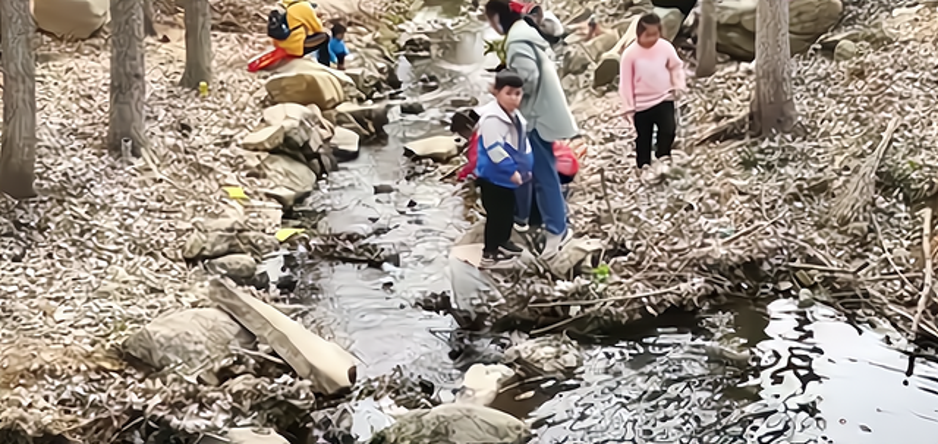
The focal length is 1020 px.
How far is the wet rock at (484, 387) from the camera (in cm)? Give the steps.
Endpoints: (455, 401), (513, 370)
Physical size: about 25.6 cm
Size in pixels = sqrt((513 - 455)^2 + (401 - 370)^2) = 66 px
Distance = focal length * physical size / size in pixels = 1020 * 25.6 / 66 = 395.6 cm
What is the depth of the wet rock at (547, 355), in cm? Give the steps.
Endpoints: (505, 359), (577, 345)
Physical size: about 29.5 cm
Size in pixels = sqrt((577 - 505)^2 + (359 - 345)^2) = 73 px
Distance = focal length * physical size / size in pixels = 1020 * 29.5 / 73 = 412.2 cm
